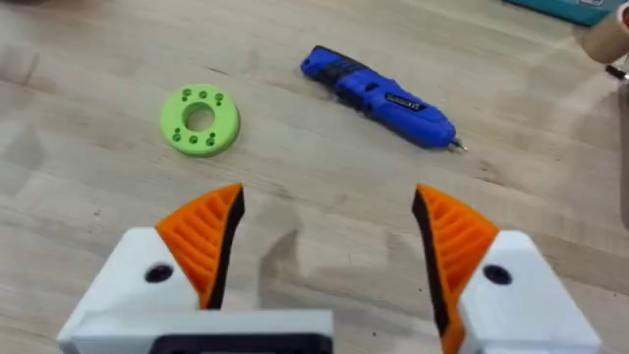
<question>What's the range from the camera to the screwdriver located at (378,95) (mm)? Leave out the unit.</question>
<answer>435</answer>
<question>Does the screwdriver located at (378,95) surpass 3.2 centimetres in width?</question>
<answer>yes</answer>
